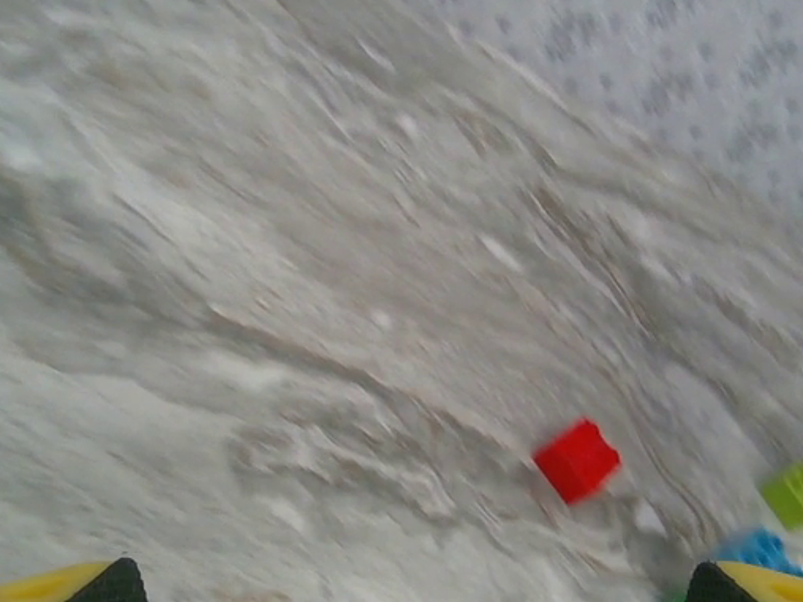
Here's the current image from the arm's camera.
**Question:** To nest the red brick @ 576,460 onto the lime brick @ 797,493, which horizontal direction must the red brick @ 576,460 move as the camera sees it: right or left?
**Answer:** right

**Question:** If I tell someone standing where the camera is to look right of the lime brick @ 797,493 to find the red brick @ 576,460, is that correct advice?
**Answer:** no

